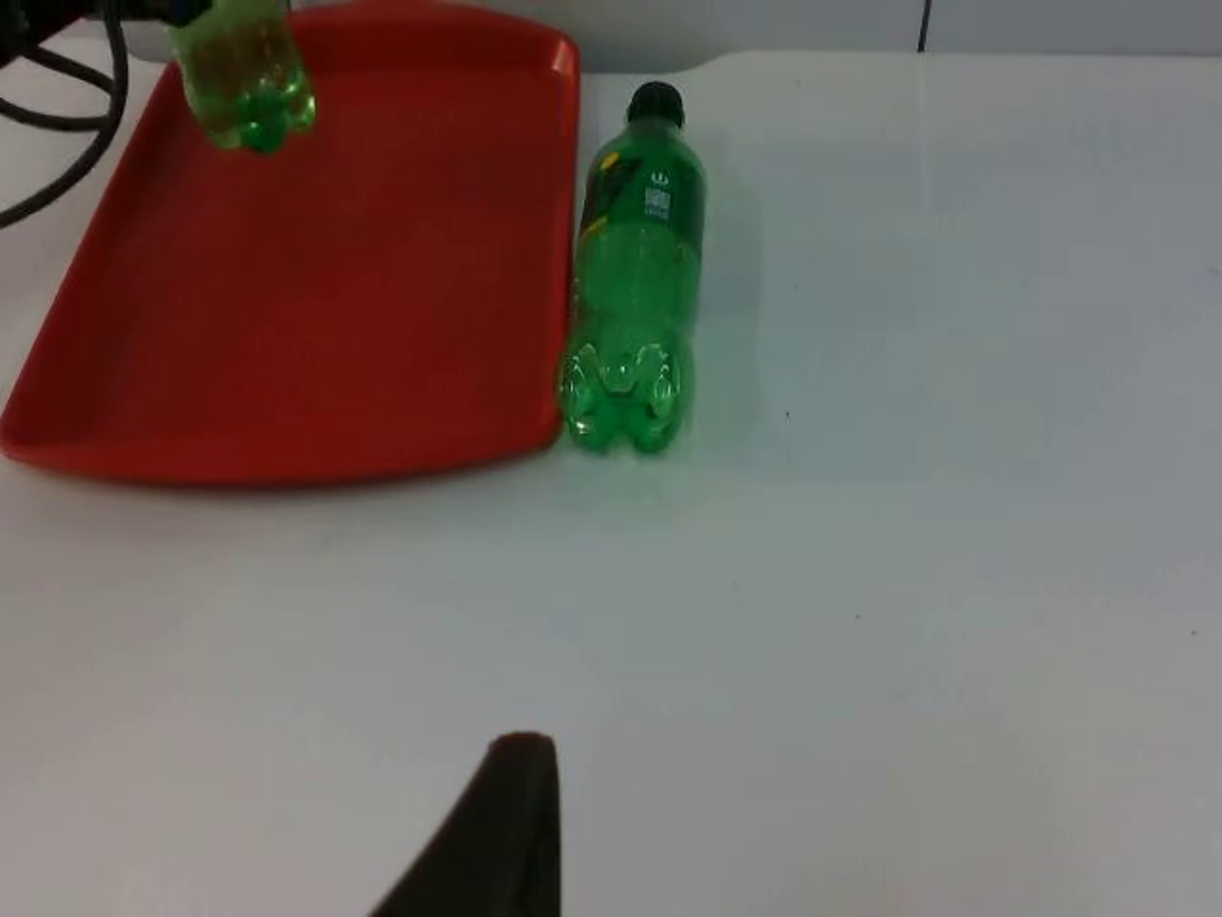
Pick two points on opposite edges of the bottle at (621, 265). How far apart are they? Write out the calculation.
True span ≈ 5.7 cm
Edges: (575, 262), (699, 271)
Span in the image = √((699 − 575)² + (271 − 262)²) = 124 px
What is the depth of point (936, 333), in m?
0.556
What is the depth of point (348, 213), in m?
0.638
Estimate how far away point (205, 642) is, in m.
0.464
